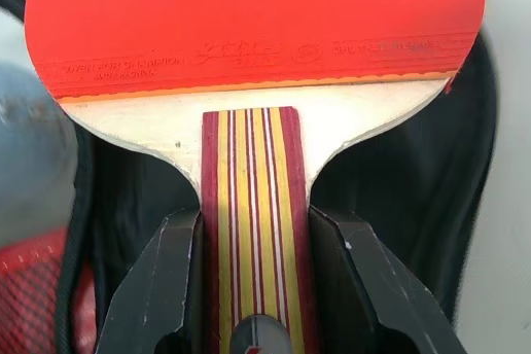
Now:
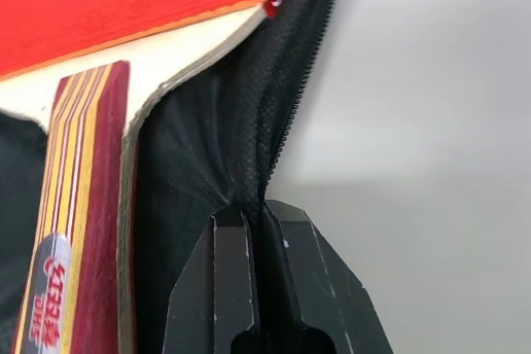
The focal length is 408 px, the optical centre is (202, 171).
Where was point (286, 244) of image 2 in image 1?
on the gripper
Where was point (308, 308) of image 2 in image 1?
on the gripper
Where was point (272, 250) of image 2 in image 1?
on the gripper
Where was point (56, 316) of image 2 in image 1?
out of view
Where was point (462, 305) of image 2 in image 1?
out of view
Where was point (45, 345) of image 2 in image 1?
out of view
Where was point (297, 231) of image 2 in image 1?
on the gripper
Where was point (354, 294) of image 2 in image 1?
on the gripper
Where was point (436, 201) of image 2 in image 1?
out of view
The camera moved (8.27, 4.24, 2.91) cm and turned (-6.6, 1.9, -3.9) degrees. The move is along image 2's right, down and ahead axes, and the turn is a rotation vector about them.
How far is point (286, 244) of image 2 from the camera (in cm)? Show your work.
Match in image 1: it moves with the camera, so can't triangulate
Estimated depth: about 7.3 cm
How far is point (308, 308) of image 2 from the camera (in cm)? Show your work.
Match in image 1: it moves with the camera, so can't triangulate
Estimated depth: about 6.2 cm
